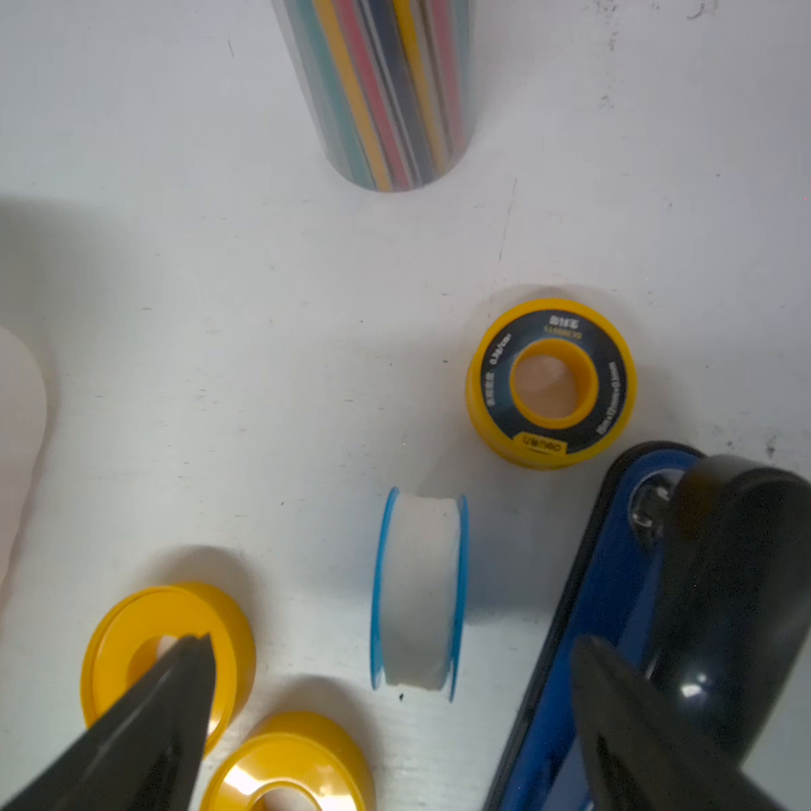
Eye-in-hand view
From the viewpoint of this photo, the black-yellow roll @ (551, 382) is 16.8 centimetres away.
From the viewpoint of this photo, the blue-white roll @ (420, 591) is 11.7 centimetres away.
From the viewpoint of this photo, the yellow roll @ (123, 653) is 15.7 centimetres away.
From the viewpoint of this photo, the blue-and-black stapler-like bar @ (557, 703) is 14.6 centimetres away.
Pointing the fingers straight at the black-yellow roll @ (551, 382) calls for a shift of 6.1 centimetres to the right and 1.9 centimetres up.
Pointing the TCP at the blue-and-black stapler-like bar @ (557, 703) means moving it in the image down.
Lining my fingers up with the yellow roll @ (123, 653) takes a sideways move of 9.1 centimetres to the left.
To bring the tool in line with the blue-and-black stapler-like bar @ (557, 703), nudge it right.
